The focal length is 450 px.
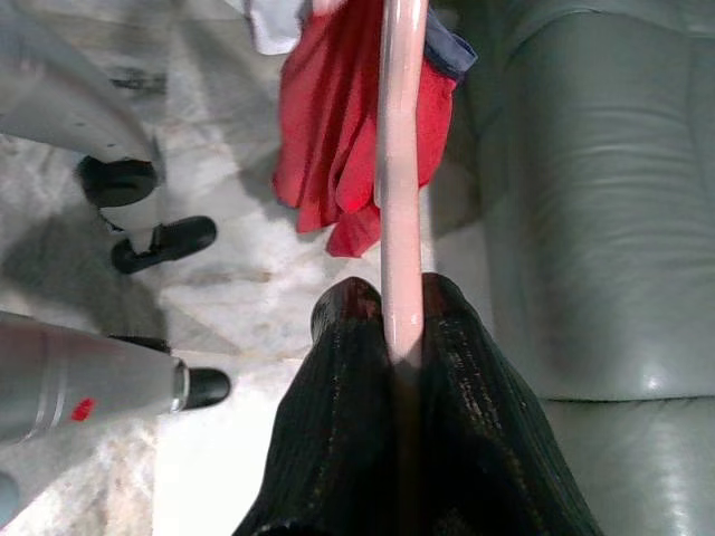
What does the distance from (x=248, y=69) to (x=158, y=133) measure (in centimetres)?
23.1

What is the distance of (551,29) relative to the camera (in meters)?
0.639

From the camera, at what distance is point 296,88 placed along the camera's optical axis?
0.415 metres

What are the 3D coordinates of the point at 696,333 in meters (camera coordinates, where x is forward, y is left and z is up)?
(0.530, -0.398, -0.081)

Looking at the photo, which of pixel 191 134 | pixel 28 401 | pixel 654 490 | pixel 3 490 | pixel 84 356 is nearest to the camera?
pixel 28 401

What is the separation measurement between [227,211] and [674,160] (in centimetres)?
71.0

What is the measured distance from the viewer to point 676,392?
510mm

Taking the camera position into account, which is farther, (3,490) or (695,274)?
(3,490)

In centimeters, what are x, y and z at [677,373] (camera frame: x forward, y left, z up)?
(51.3, -36.4, -12.4)

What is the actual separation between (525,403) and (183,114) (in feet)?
3.135

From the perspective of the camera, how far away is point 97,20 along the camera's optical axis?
2.991ft

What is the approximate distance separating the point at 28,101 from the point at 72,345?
191mm

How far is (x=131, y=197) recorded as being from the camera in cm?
50.6

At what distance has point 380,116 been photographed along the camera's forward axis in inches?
3.44

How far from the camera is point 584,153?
57.9 centimetres

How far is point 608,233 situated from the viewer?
55.1 cm

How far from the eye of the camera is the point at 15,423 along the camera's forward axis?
0.261m

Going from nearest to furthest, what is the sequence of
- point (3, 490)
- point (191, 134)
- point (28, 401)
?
point (28, 401) → point (3, 490) → point (191, 134)

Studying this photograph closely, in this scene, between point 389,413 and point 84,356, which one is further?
point 84,356

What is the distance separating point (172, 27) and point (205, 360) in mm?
691

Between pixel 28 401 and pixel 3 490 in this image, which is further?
pixel 3 490

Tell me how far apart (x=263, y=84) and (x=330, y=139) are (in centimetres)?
58.2

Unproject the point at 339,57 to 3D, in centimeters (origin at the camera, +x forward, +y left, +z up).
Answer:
(37.1, 1.7, 17.2)
